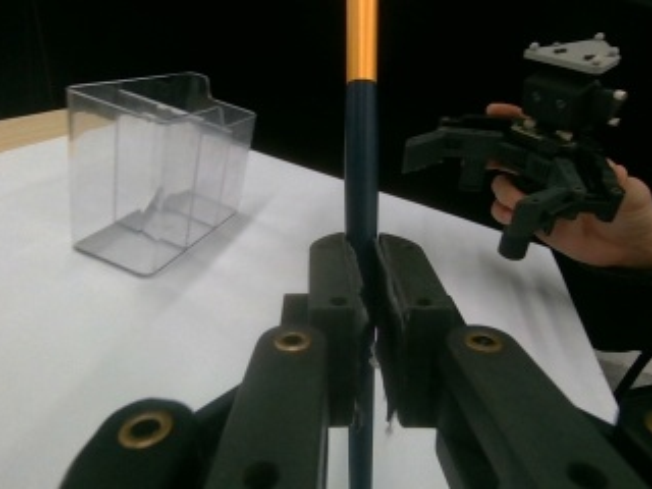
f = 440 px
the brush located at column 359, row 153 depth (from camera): 0.093m
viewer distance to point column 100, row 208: 0.258m
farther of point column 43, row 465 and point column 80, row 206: point column 80, row 206
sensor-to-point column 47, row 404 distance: 0.184m
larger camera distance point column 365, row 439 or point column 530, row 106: point column 530, row 106
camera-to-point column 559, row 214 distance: 0.259m
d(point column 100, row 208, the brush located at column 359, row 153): 0.216m
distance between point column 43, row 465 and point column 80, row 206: 0.148m
